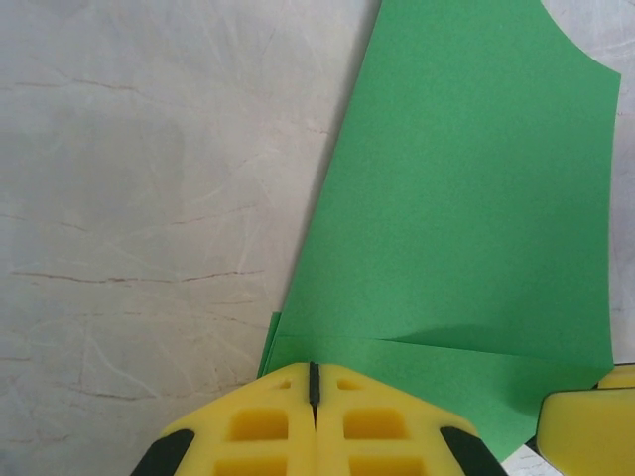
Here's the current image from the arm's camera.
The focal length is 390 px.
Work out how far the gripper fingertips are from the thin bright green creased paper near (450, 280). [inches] 2 inches
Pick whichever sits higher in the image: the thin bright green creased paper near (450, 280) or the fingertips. the thin bright green creased paper near (450, 280)
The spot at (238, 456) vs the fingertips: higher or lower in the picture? lower
